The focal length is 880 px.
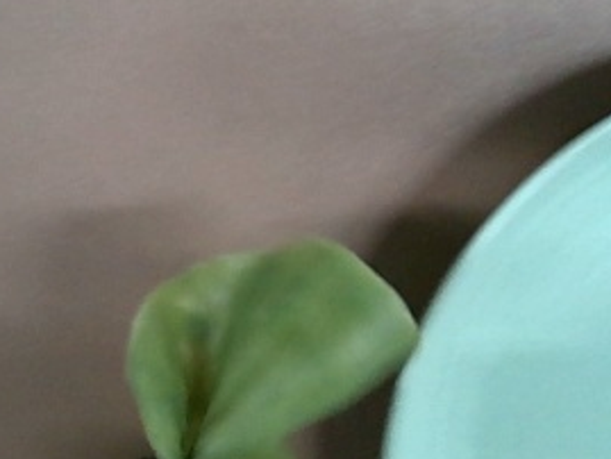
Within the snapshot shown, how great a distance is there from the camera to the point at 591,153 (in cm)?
19.4

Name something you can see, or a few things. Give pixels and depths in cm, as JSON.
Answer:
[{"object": "lettuce", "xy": [262, 357], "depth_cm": 15.5}]

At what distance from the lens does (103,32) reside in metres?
0.195

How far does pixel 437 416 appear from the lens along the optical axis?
0.217 metres

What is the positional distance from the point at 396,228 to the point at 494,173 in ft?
0.087

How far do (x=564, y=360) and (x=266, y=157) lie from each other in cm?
8.7

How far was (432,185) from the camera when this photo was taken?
21.3cm

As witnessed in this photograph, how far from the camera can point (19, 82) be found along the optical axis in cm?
19.5

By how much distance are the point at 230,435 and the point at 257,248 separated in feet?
0.225

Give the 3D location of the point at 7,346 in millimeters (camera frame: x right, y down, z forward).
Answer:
(-73, 28, 210)

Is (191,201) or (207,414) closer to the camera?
(207,414)

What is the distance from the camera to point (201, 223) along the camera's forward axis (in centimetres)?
20.9

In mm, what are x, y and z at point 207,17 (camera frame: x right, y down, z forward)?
(-22, -48, 197)

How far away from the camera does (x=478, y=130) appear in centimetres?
21.1

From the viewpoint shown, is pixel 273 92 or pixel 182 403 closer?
pixel 182 403

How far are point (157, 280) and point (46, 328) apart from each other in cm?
3.0

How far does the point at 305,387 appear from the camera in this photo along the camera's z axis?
0.505ft
